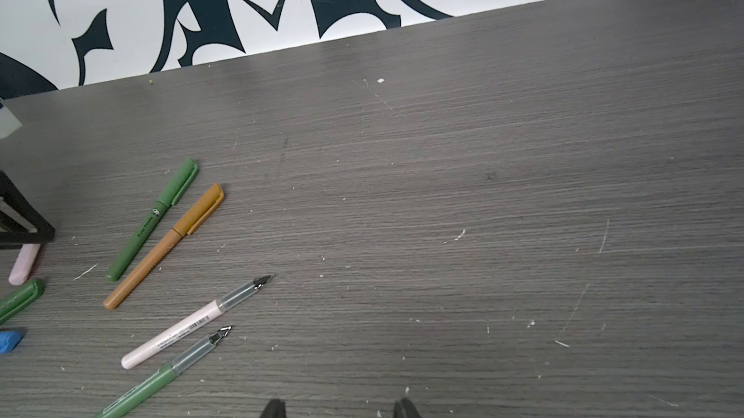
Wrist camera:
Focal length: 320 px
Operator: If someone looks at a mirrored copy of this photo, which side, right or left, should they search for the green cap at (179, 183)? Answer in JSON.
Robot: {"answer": "right"}
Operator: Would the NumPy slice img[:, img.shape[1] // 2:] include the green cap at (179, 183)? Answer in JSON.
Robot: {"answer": "no"}
